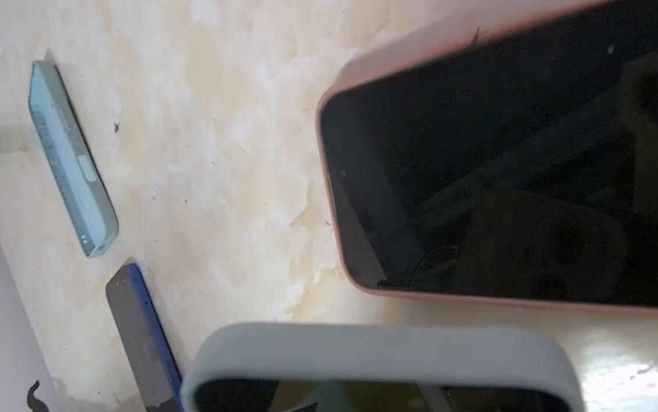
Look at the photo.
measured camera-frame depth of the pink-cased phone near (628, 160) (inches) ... 3
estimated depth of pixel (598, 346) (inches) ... 4
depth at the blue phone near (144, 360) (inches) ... 14
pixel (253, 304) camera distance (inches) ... 9
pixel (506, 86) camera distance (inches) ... 4
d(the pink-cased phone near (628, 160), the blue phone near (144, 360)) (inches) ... 14
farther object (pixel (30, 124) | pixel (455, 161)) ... pixel (30, 124)
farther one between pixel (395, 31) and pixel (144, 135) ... pixel (144, 135)
